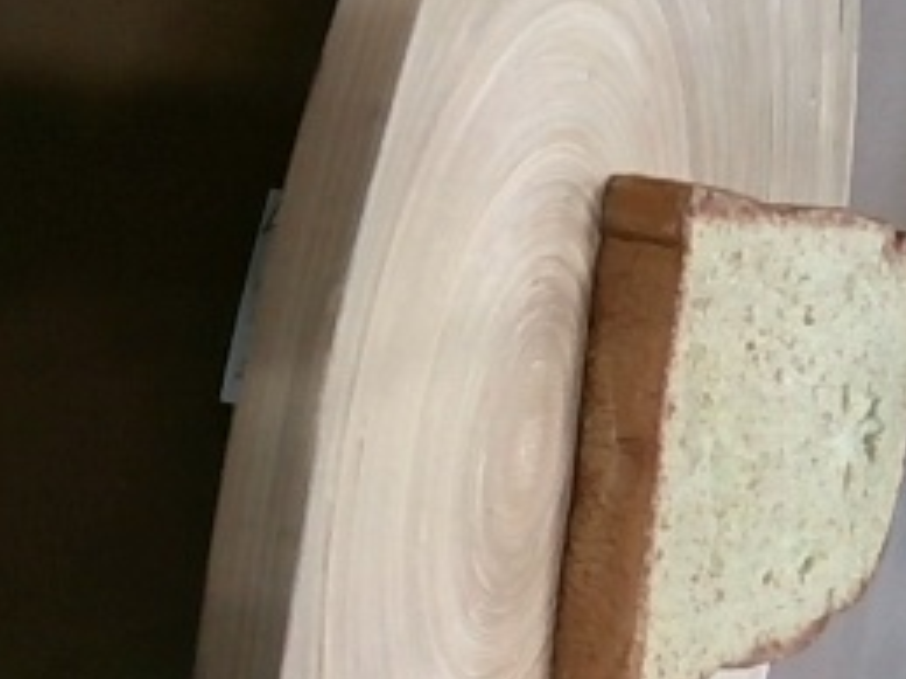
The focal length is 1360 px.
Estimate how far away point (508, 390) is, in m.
0.23
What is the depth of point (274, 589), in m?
0.12
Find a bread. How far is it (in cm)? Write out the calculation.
Location: (753, 327)
Edge pixels: (716, 672), (770, 203)
Size in pixels = √((770 − 716)² + (672 − 203)²) = 472 px
Actual size ≈ 9.7 cm
Distance = focal length × actual size ÷ size in pixels = 1360 × 9.7 ÷ 472 = 27.9 cm
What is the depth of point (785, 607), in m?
0.31
